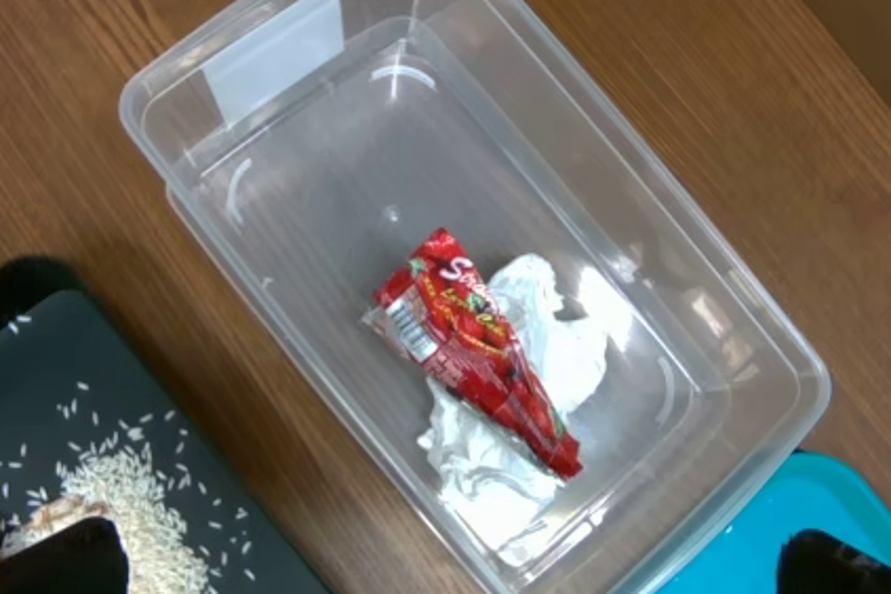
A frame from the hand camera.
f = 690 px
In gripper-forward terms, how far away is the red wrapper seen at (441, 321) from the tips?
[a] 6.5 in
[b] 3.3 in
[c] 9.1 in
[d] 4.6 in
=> c
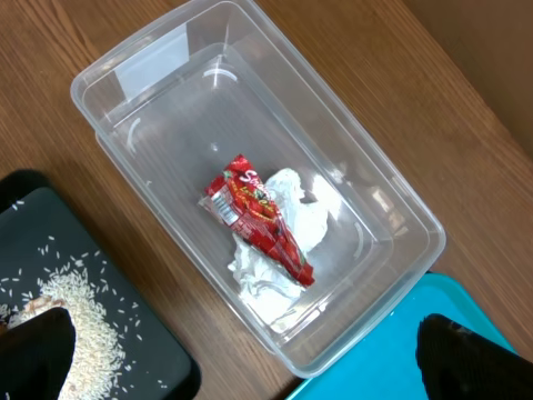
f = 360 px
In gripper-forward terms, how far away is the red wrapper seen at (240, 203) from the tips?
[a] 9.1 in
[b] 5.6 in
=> a
